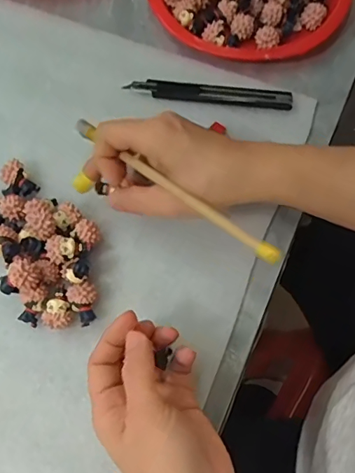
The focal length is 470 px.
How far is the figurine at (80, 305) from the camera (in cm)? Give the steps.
Edge pixels: (83, 280), (83, 326)
Actual size across the view ≈ 3.3 cm
Size in the image = 326 - 280 = 46 px
Depth = focal length × actual size / size in the image = 470 × 3.3 / 46 = 33.7 cm
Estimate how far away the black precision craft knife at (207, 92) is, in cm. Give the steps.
Edge pixels: (123, 86), (292, 101)
Actual size across the view ≈ 14.2 cm
Size in the image = √((292 - 123)² + (101 - 86)²) = 170 px
Depth = focal length × actual size / size in the image = 470 × 14.2 / 170 = 39.3 cm
